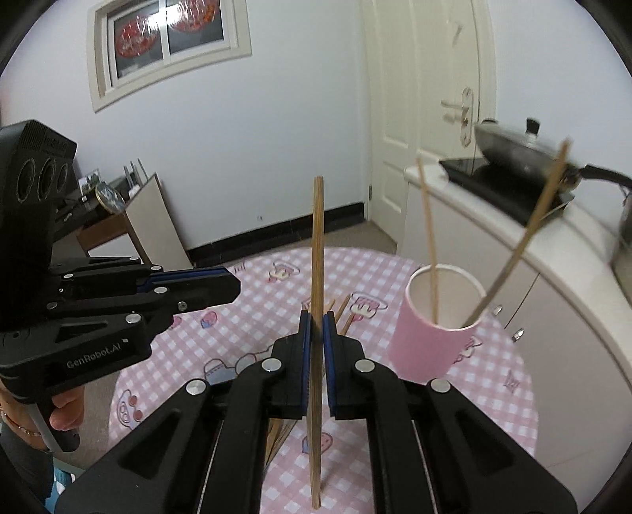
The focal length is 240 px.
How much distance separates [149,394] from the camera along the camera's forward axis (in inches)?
9.16

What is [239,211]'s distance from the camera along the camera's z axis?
158.2cm

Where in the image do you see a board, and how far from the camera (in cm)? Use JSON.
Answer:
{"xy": [158, 225], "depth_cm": 111.3}

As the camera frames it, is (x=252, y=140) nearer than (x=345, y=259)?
No

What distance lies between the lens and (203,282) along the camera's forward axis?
0.124m

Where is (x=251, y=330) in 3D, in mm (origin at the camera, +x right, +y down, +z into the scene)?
(-86, 99, 316)

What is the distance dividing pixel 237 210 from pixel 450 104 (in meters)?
1.395

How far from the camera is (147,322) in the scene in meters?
0.084

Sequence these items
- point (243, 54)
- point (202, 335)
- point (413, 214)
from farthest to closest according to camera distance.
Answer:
point (243, 54) → point (413, 214) → point (202, 335)

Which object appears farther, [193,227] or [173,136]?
[193,227]

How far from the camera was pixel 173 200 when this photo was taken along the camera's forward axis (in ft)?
4.454

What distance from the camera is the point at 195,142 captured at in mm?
1221

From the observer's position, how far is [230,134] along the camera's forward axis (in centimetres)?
126.9

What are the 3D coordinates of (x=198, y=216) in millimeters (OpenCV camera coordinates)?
(-772, -280, 1486)

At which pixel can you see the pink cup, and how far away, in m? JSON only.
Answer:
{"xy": [431, 344], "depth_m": 0.184}

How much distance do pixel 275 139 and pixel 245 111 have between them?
267mm

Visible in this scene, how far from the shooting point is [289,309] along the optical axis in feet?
1.120

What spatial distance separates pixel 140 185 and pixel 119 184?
22.9 centimetres

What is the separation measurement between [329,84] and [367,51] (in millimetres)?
337
